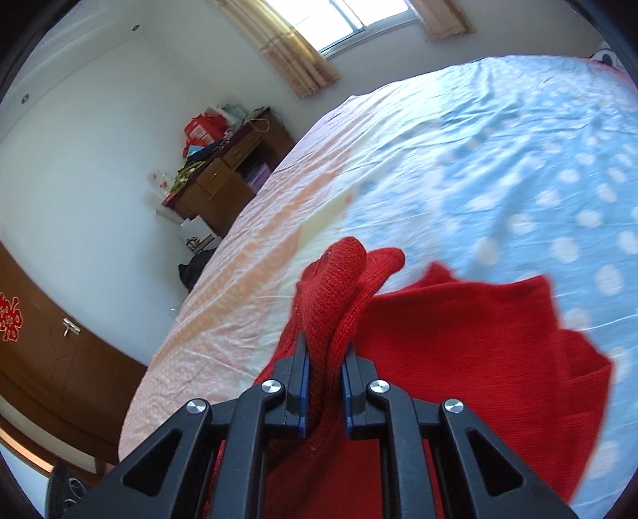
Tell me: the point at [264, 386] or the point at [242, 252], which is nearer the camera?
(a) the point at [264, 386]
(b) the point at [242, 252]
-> a
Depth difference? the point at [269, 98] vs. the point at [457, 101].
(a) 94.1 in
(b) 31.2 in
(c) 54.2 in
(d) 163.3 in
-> c
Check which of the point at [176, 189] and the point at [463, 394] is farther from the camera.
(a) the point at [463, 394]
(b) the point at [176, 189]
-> b
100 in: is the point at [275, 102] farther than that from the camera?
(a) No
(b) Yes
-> a
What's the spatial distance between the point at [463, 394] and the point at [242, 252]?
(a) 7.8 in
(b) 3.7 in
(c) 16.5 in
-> c
